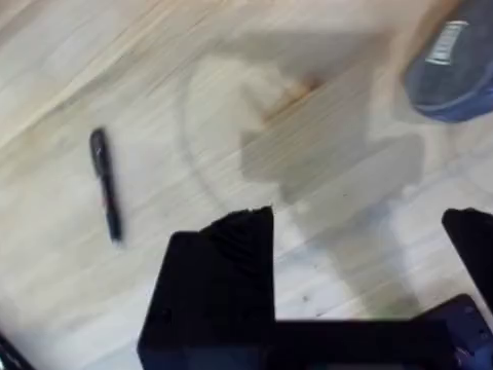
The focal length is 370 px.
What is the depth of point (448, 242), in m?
0.42
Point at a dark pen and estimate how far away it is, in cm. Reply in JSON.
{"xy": [104, 185], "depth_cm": 41.2}
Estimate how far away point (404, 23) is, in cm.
36.5
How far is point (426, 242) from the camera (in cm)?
42.0
